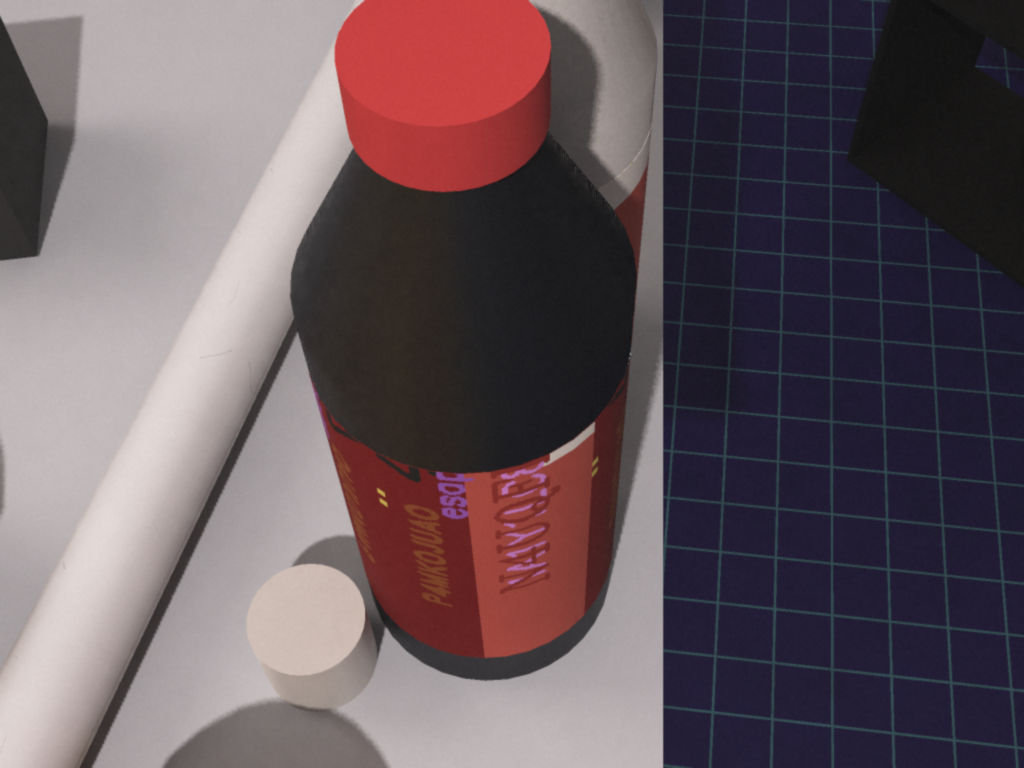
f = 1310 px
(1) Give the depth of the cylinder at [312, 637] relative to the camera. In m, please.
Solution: ~0.289 m
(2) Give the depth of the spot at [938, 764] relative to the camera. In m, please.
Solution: ~1.223 m
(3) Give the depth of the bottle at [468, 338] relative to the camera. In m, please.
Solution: ~0.200 m
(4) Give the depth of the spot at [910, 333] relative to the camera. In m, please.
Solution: ~1.486 m
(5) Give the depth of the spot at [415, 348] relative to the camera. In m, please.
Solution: ~0.202 m
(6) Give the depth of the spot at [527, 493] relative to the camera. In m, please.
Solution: ~0.232 m
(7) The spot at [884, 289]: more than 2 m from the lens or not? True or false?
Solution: False
